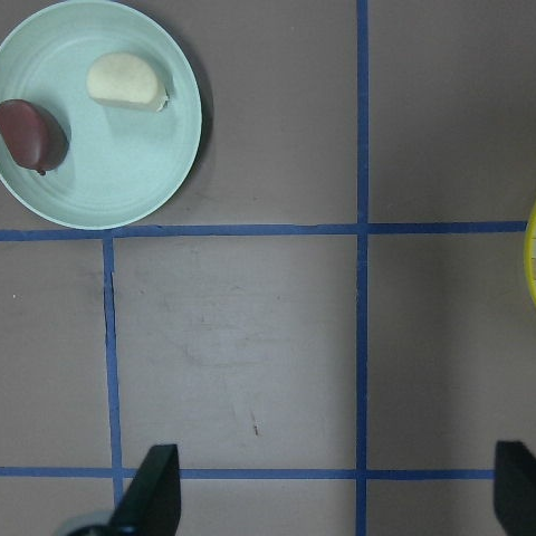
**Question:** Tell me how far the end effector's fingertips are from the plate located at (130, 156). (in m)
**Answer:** 0.394 m

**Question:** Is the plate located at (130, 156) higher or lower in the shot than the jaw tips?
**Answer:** higher

